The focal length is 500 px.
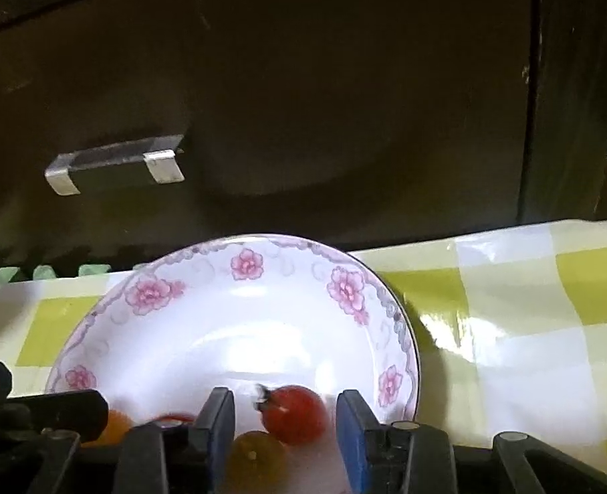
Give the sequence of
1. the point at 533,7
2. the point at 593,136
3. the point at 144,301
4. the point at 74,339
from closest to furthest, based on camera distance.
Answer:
1. the point at 533,7
2. the point at 593,136
3. the point at 74,339
4. the point at 144,301

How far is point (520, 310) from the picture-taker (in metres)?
0.242

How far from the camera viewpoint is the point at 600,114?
0.220 metres

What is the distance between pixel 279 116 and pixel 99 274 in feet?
0.586

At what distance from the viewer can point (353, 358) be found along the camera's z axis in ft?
0.776

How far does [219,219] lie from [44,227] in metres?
0.139

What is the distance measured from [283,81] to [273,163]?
0.163ft

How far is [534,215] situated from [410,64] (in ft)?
0.379

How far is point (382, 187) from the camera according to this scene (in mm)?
274

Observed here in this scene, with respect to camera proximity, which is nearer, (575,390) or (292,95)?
(575,390)

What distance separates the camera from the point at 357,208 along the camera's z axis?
0.286 m

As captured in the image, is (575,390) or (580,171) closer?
(575,390)

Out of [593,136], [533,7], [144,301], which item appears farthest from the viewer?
[144,301]

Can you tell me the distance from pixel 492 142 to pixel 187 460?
0.219m

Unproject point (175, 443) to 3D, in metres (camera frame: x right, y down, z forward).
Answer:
(-0.027, 0.041, 0.098)

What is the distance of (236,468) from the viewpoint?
19.1cm

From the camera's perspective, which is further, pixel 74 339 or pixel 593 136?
pixel 74 339

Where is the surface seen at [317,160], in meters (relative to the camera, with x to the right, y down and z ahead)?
(0.008, -0.047, 0.268)

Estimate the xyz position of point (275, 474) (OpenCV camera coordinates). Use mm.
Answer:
(-11, 94, 192)

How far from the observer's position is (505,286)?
255 millimetres

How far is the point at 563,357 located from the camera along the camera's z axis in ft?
0.711

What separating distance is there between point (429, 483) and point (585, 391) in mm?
174

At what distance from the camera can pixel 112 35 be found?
23.1 cm
